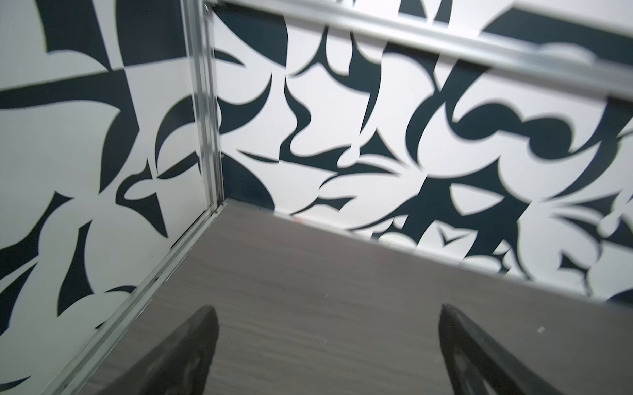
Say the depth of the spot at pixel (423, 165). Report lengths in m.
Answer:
0.479m
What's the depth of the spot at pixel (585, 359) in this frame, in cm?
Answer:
41.2cm
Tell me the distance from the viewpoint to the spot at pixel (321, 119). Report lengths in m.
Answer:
0.465m
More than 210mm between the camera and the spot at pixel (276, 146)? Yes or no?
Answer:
yes
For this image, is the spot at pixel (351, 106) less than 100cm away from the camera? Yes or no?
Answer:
yes
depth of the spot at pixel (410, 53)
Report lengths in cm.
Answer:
37.7cm
